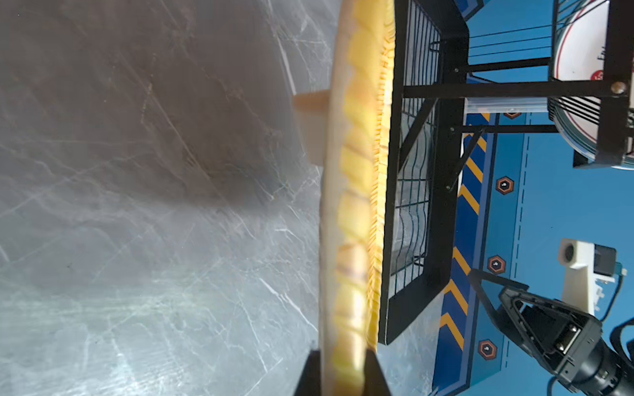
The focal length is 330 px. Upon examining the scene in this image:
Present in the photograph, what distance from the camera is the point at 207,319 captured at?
25.5 cm

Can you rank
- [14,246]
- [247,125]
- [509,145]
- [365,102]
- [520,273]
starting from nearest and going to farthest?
[365,102]
[14,246]
[247,125]
[520,273]
[509,145]

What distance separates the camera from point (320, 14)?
31.8 centimetres

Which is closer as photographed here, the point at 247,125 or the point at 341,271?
the point at 341,271

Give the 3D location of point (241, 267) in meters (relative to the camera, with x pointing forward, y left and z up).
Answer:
(0.276, 0.060, -0.052)

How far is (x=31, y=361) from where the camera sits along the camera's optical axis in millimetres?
176

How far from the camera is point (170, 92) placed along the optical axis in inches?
8.36

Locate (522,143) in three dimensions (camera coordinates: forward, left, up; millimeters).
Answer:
(822, -547, 137)

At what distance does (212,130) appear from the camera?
9.42 inches

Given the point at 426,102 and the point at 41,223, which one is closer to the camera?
the point at 41,223

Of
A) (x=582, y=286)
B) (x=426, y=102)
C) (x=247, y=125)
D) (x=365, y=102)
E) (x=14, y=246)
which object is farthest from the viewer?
(x=582, y=286)

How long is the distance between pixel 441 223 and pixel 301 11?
420mm

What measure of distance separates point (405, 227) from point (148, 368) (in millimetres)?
429

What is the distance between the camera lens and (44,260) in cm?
17.5

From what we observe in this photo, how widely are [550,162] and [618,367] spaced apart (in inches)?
22.65

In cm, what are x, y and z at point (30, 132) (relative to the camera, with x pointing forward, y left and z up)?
(16.4, 13.3, 2.9)

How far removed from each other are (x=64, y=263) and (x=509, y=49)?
31.71 inches

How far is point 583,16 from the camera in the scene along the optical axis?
32.2 centimetres

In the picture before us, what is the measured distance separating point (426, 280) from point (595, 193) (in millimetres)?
509

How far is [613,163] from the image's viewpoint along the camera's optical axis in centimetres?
23.5

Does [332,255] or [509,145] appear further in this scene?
[509,145]

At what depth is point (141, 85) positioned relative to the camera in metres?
0.198

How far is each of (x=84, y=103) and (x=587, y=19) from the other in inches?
17.98
